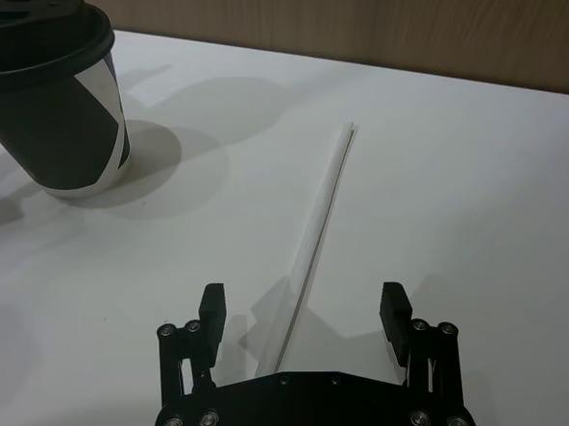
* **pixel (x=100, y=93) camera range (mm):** 208
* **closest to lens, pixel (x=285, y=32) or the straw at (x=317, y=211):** straw at (x=317, y=211)
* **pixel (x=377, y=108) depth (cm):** 32.6
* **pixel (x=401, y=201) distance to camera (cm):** 26.1
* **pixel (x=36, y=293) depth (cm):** 20.4
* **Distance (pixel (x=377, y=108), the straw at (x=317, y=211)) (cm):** 13.0
